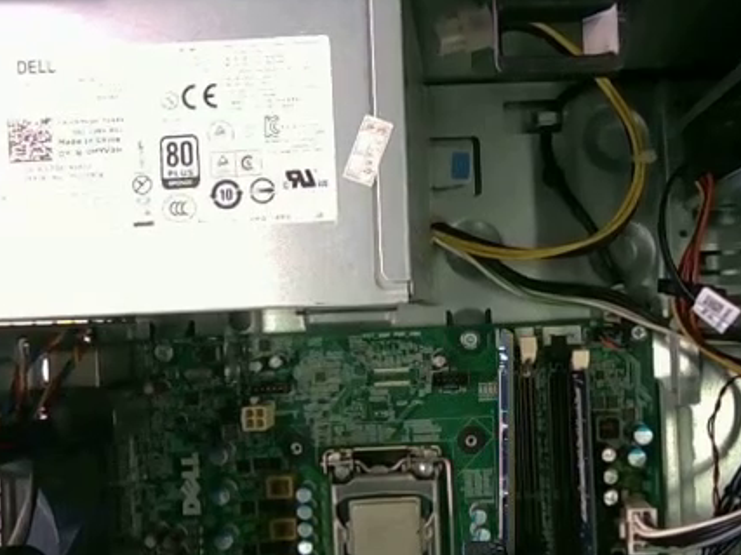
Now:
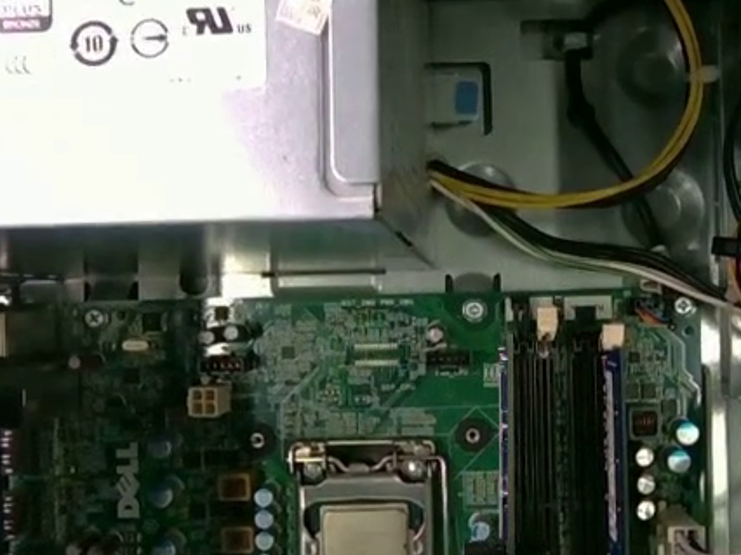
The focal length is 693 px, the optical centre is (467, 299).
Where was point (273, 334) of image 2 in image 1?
[308, 362]
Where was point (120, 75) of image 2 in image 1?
[243, 215]
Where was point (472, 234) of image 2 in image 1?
[467, 276]
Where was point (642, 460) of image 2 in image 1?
[607, 457]
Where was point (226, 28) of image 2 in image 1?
[311, 183]
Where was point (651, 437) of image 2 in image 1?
[614, 439]
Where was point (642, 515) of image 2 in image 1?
[608, 502]
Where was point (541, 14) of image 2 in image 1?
[520, 96]
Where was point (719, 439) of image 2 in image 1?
[671, 438]
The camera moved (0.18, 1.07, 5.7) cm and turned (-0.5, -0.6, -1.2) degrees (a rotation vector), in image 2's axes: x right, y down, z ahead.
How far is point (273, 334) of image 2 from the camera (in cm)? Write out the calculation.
Match in image 1: (308, 362)
Lens distortion: small
Corrected for the turn = (308, 362) rotated by (0.5, 0.6, 1.2) degrees = (315, 353)
Shift in x = 315 − 273 = 42 px
Pixels from centre = 315 − 467 = -152 px
Depth = (focal length × move right − pixels from centre × move ahead) ÷ shift = (693 × 0.18 − (-152) × 5.7) ÷ 42 = (124.74 − (-866.4)) ÷ 42 = 991.14 ÷ 42 = 23.6 cm
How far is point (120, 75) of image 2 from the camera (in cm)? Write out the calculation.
Match in image 1: (243, 215)
Lens distortion: small
Corrected for the turn = (243, 215) rotated by (0.5, 0.6, 1.2) degrees = (253, 205)
Shift in x = 253 − 120 = 133 px
Pixels from centre = 253 − 467 = -214 px
Depth = (focal length × move right − pixels from centre × move ahead) ÷ shift = (693 × 0.18 − (-214) × 5.7) ÷ 133 = (124.74 − (-1219.8)) ÷ 133 = 1344.54 ÷ 133 = 10.1 cm
